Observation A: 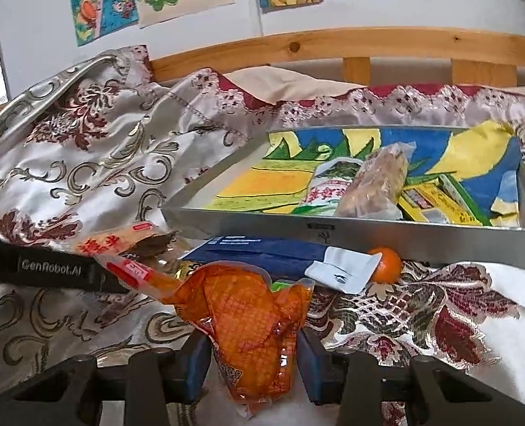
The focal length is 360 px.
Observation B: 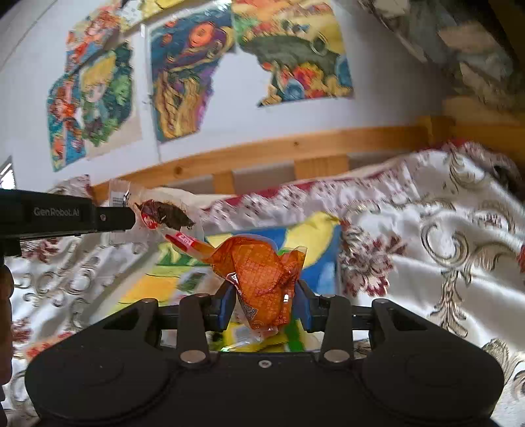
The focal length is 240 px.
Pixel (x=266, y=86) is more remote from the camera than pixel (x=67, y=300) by 22.8cm.
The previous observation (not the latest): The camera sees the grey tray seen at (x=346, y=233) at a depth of 26.9cm.
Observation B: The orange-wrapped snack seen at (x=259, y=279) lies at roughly 13.2cm from the camera.
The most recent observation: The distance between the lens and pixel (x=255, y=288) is 13.0cm.
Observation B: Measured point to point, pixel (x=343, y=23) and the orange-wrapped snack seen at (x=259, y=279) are 65.5cm apart.
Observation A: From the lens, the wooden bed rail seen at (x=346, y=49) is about 57.0cm away.
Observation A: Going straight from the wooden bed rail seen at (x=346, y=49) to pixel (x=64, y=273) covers 57.2cm.
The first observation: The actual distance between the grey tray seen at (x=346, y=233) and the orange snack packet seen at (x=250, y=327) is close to 16.0cm.
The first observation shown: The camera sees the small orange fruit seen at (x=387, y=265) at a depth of 23.7cm.
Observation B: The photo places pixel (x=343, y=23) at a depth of 43.8cm.
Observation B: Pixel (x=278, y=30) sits 47.2cm from the camera.
